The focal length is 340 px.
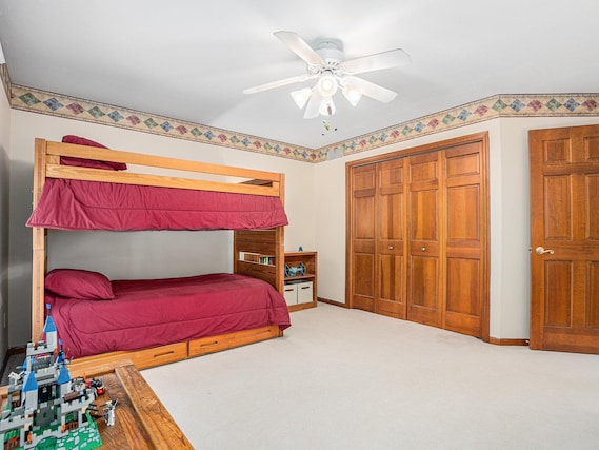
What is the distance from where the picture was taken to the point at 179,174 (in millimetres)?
4047

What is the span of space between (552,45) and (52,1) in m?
3.31

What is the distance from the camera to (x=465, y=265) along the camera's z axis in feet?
11.6

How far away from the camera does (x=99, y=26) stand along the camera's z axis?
2295mm

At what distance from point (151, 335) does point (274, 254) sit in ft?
4.95

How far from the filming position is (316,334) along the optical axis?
3582 millimetres

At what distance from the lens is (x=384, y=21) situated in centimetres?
214

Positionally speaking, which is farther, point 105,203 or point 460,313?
point 460,313

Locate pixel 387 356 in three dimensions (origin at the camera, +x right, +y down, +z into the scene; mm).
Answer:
(777, 1152, 2925)

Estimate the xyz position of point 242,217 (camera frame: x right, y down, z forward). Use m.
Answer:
(-0.54, -0.07, 3.23)

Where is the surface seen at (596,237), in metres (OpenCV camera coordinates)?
(2.67, 0.11, 2.93)

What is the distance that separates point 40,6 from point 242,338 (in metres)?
2.84

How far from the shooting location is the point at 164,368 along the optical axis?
8.97 ft

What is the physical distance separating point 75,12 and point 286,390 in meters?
2.79

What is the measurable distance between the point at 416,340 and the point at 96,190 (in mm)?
3128

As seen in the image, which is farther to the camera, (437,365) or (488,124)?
(488,124)

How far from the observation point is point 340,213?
5.02 metres

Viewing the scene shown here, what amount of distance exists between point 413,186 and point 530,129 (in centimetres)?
130

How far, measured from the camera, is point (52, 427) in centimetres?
107

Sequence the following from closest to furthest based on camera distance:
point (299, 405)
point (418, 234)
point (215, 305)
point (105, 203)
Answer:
point (299, 405) < point (105, 203) < point (215, 305) < point (418, 234)

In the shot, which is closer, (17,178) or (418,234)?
(17,178)

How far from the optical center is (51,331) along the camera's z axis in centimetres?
123

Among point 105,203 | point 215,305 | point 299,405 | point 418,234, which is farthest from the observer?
point 418,234
